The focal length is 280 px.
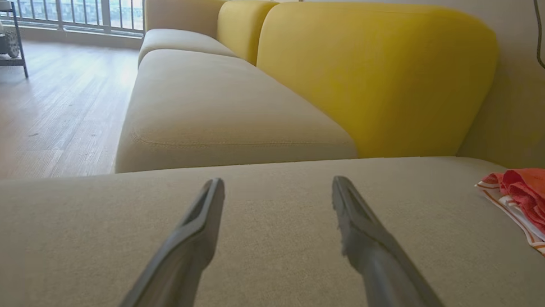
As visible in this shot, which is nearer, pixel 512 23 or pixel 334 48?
pixel 512 23

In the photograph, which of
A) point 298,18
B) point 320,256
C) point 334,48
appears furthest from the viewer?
point 298,18

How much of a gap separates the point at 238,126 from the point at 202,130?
8.1cm

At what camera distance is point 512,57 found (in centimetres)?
67.5

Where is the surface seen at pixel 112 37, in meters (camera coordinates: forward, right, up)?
(3.215, -1.866, 1.357)

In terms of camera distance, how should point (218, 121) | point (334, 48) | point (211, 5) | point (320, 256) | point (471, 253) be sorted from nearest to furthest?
point (320, 256) < point (471, 253) < point (218, 121) < point (334, 48) < point (211, 5)

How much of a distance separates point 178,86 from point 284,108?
310mm

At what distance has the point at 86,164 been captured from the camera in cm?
100.6

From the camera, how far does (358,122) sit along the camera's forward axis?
76.8 centimetres

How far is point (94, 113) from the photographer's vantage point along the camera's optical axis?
1.440 meters

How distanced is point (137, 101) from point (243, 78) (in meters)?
0.412

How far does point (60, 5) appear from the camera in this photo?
306.6cm

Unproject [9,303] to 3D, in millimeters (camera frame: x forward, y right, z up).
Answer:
(180, -183, -105)

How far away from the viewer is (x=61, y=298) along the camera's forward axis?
0.189 metres

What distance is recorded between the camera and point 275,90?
931 millimetres

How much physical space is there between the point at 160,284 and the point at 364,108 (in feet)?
2.476

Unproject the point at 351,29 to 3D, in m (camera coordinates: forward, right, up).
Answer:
(0.824, 0.237, 0.371)

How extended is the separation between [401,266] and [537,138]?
0.831 meters

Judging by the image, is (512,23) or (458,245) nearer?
(458,245)

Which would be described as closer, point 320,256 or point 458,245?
point 320,256

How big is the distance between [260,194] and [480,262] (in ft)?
0.828

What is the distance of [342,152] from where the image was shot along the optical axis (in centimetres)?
69.6

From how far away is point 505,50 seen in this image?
0.688m
